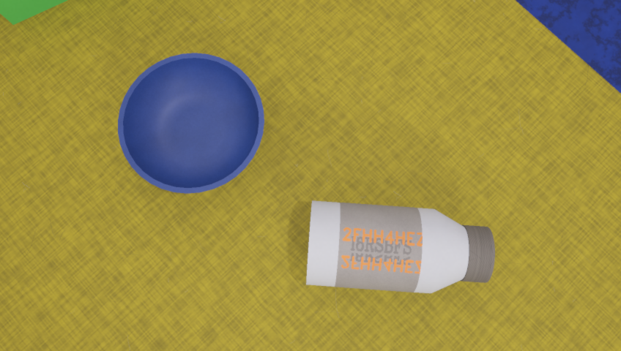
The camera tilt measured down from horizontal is 78 degrees.
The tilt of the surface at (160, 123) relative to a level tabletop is 21 degrees.
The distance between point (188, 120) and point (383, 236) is 5.4 inches.
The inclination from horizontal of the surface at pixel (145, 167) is 68 degrees.
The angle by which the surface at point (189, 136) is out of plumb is 90 degrees.
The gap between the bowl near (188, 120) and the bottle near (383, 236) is 1.6 inches.
